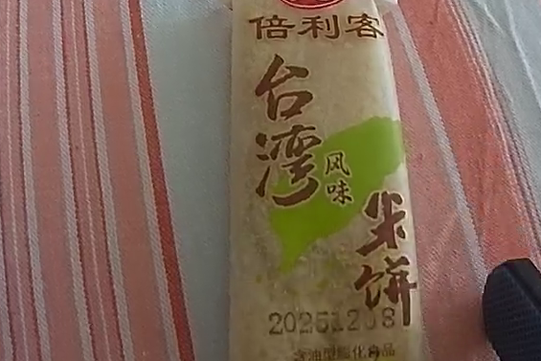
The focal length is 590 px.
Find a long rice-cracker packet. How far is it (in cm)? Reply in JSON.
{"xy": [326, 336], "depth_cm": 9.6}
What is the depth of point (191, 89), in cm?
13.2
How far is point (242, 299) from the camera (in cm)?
10.1
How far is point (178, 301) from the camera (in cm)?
11.1
